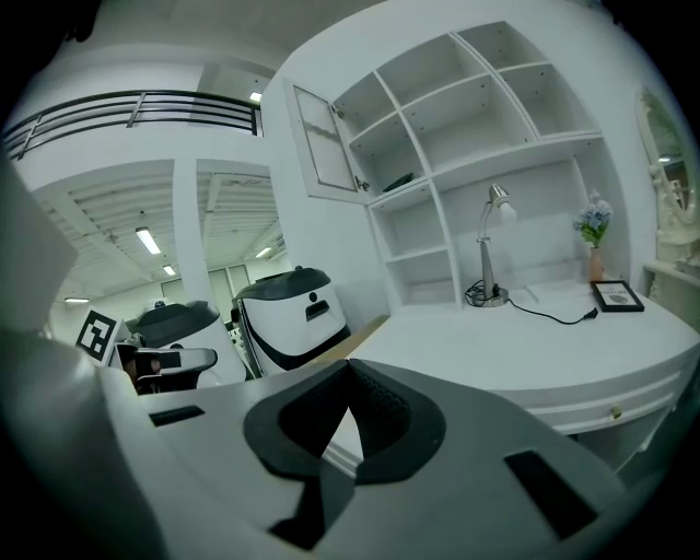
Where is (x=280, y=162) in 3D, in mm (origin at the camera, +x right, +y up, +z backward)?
(-684, 1175, -1383)

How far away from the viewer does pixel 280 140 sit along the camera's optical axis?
1.323 metres

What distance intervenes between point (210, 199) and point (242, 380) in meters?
2.469

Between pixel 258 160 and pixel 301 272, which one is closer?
pixel 301 272

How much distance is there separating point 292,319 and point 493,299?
33.60 inches

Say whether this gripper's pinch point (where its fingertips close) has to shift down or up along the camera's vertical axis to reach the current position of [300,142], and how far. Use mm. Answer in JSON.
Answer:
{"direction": "up", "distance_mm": 505}

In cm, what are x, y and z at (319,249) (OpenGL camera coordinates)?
(-22.9, 23.5, -127.9)

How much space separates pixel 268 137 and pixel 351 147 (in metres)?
1.623

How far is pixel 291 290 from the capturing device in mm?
776

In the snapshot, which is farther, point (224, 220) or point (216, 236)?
point (216, 236)

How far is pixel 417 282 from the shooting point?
84.5cm

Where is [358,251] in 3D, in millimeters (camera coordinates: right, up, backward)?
(59, 184, -1051)

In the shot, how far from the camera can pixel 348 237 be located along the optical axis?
3.528 ft

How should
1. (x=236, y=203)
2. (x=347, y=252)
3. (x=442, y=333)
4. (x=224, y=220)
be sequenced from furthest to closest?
(x=224, y=220) → (x=236, y=203) → (x=347, y=252) → (x=442, y=333)

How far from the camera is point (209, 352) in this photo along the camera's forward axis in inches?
6.86

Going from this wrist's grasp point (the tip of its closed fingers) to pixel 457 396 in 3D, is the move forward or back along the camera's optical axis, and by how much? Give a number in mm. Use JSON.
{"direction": "back", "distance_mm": 53}

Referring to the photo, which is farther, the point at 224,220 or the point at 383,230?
the point at 224,220

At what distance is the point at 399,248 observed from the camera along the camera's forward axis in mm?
817

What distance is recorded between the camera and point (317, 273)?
943mm

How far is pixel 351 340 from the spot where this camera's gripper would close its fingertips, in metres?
0.684

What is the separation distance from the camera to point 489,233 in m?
0.576

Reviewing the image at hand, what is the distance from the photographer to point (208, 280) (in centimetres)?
103.8

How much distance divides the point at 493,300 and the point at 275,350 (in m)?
0.962

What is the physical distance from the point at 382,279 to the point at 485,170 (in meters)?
0.748

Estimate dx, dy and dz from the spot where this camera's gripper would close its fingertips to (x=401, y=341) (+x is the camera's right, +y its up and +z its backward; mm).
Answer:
(171, -140, -374)

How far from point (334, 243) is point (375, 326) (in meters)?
0.650

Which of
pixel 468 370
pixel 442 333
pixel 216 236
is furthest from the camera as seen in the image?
pixel 216 236
